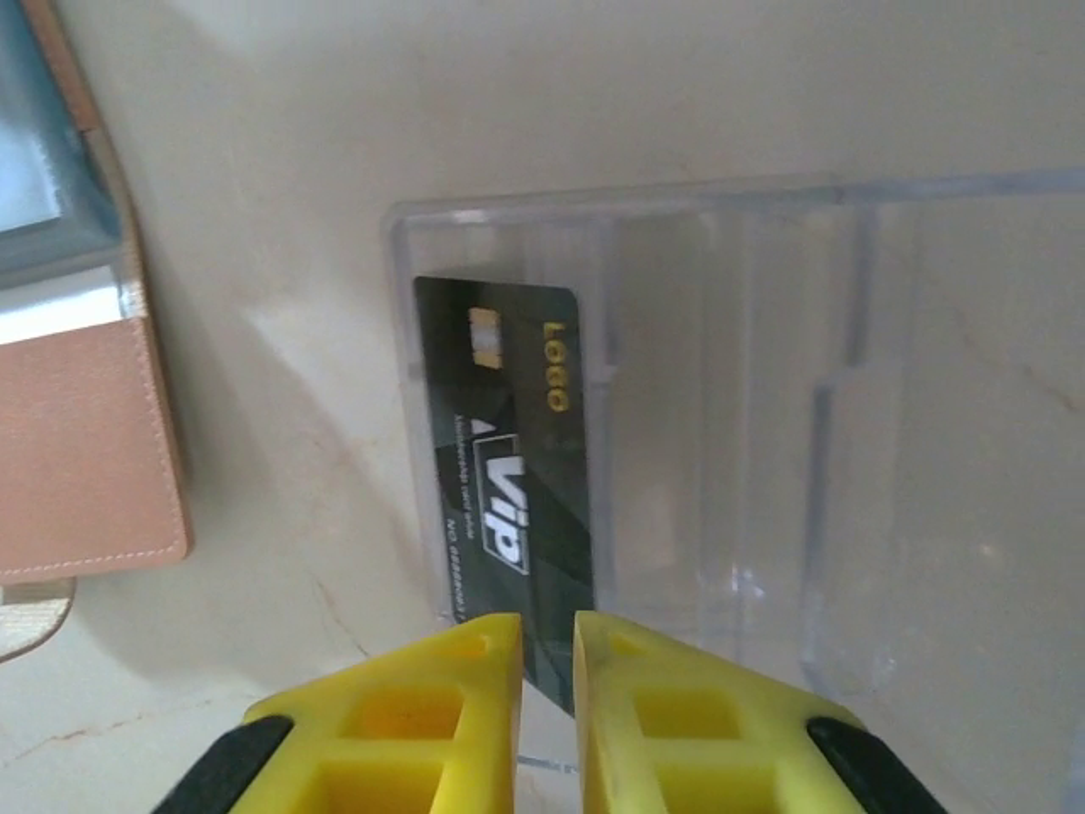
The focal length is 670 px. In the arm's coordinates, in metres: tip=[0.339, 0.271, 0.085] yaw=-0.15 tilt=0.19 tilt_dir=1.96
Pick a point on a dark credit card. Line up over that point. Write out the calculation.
Dark credit card: at (506, 492)
Where the gripper would land: (562, 552)
Error right in the picture ≈ -0.010 m
Error up in the picture ≈ 0.009 m
Picture right, in the arm's axes = (cos(yaw), sin(yaw)) = (cos(-0.15), sin(-0.15)) = (0.989, -0.149)
Picture up, in the arm's axes = (-sin(yaw), cos(yaw)) = (0.149, 0.989)
Move = error right × picture right + error up × picture up = -0.010 × (0.989, -0.149) + 0.009 × (0.149, 0.989) = (-0.009, 0.010) m
Goal = tip + move = (0.339, 0.271) + (-0.009, 0.010) = (0.330, 0.281) m
Length of the move = √((-0.009)² + 0.010²) = 0.013 m
Lined up already (within 0.02 m)? 0.013 < 0.02, so yes
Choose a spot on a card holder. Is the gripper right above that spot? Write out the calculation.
Card holder: at (77, 443)
Where the gripper would land: (562, 552)
Error right in the picture ≈ -0.119 m
Error up in the picture ≈ 0.004 m
Picture right, in the arm's axes = (cos(yaw), sin(yaw)) = (cos(-0.15), sin(-0.15)) = (0.989, -0.149)
Picture up, in the arm's axes = (-sin(yaw), cos(yaw)) = (0.149, 0.989)
Move = error right × picture right + error up × picture up = -0.119 × (0.989, -0.149) + 0.004 × (0.149, 0.989) = (-0.117, 0.022) m
Goal = tip + move = (0.339, 0.271) + (-0.117, 0.022) = (0.222, 0.293) m
Length of the move = √((-0.117)² + 0.022²) = 0.119 m
Lined up (within 0.02 m)? 0.119 ≥ 0.02, so no
